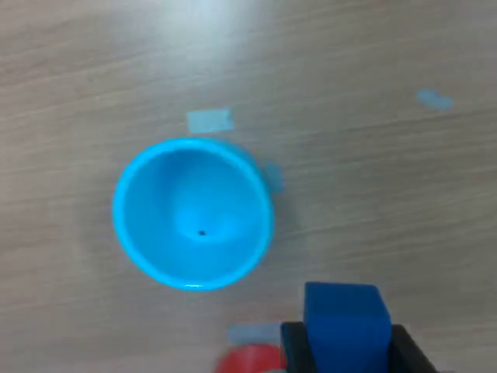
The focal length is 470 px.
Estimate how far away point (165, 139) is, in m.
0.36
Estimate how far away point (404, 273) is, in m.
0.36
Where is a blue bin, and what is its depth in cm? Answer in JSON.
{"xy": [194, 215], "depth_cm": 36.3}
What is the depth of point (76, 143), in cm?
36.8
